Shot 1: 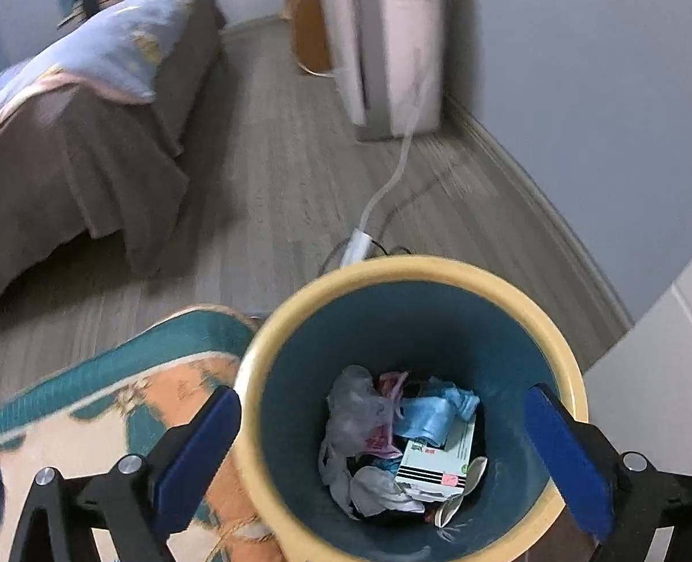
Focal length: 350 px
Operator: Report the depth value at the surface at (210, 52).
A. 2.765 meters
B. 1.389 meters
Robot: B. 1.389 meters
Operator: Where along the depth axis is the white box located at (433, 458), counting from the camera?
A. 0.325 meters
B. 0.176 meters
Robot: A. 0.325 meters
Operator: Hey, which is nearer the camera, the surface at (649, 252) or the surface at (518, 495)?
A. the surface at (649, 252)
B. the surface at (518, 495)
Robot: B. the surface at (518, 495)
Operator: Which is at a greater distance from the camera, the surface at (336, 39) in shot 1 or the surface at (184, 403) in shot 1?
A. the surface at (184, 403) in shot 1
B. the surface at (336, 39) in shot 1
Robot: B. the surface at (336, 39) in shot 1
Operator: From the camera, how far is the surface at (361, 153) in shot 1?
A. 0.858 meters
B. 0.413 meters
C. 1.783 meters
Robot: A. 0.858 meters
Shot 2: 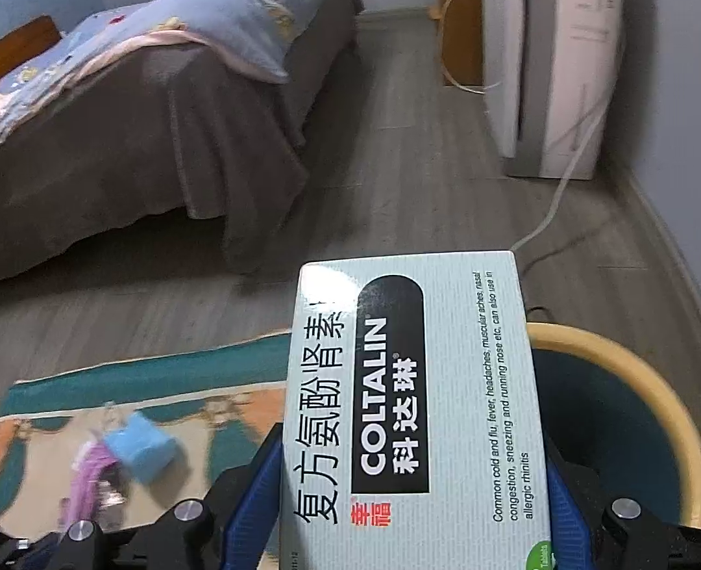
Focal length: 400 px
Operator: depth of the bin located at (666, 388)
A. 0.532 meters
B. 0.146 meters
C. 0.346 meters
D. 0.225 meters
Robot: D. 0.225 meters
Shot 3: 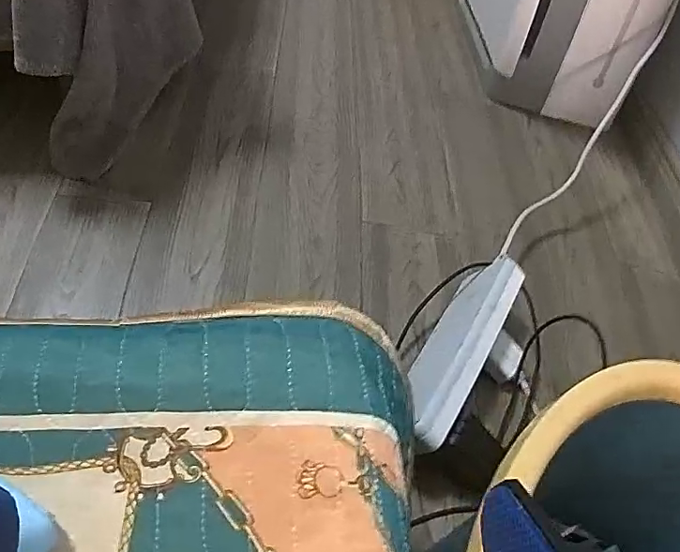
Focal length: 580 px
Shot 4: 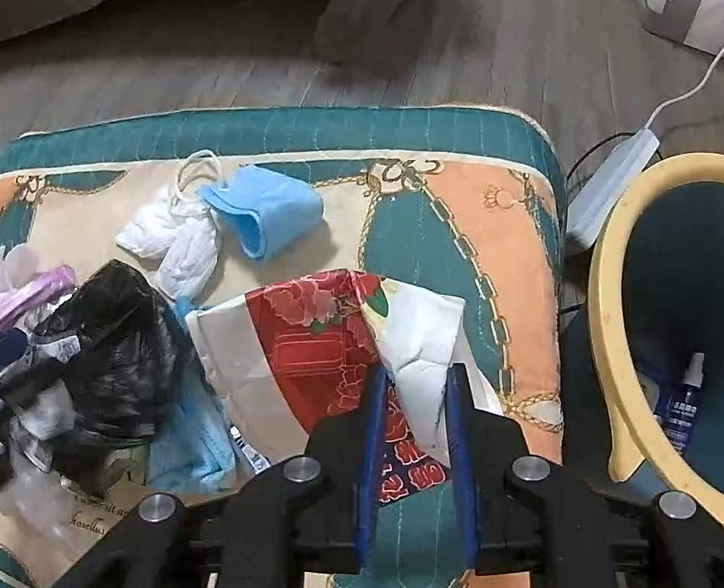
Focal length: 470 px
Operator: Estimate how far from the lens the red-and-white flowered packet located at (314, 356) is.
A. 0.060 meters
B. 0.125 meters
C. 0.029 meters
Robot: B. 0.125 meters
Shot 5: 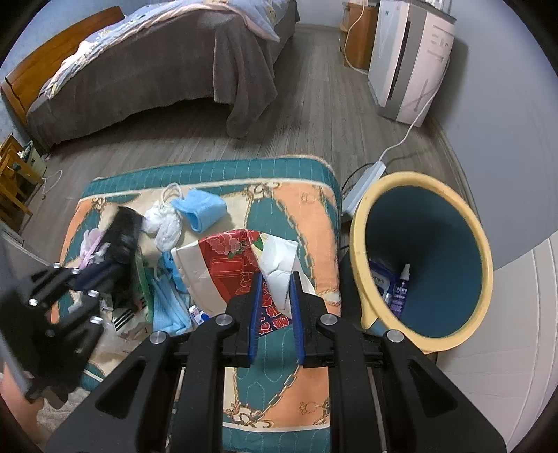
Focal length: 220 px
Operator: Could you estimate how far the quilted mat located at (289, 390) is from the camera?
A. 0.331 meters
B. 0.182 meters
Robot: B. 0.182 meters
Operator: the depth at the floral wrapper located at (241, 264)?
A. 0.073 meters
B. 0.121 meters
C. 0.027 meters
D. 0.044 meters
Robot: B. 0.121 meters
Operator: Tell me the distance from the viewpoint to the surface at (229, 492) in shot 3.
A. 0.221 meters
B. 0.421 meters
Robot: A. 0.221 meters
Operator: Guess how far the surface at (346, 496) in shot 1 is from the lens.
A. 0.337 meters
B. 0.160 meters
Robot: A. 0.337 meters
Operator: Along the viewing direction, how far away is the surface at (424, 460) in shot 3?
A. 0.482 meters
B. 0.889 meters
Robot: A. 0.482 meters
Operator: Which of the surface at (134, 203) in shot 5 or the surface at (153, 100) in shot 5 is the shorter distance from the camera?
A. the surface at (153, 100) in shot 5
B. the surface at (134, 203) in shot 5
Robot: B. the surface at (134, 203) in shot 5
